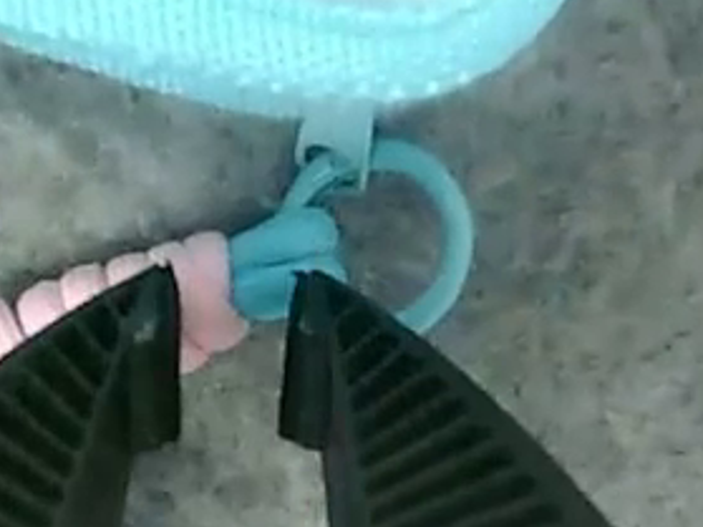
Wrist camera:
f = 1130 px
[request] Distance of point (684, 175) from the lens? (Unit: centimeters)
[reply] 13.6 centimeters
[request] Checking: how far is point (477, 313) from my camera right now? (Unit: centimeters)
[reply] 13.9 centimeters
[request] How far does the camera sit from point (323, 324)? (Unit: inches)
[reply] 4.8 inches
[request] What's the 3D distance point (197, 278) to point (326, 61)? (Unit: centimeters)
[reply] 3.7 centimeters
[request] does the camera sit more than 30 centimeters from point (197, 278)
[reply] no
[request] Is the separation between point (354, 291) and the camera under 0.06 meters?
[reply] no
